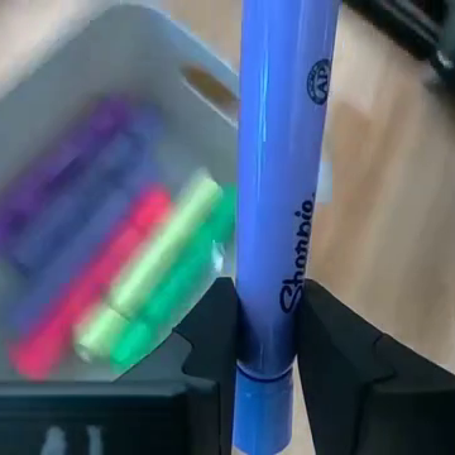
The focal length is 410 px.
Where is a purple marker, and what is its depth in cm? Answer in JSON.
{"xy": [8, 214], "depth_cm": 20.9}
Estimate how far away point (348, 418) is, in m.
0.066
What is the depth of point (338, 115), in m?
0.300
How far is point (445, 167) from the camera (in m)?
0.326
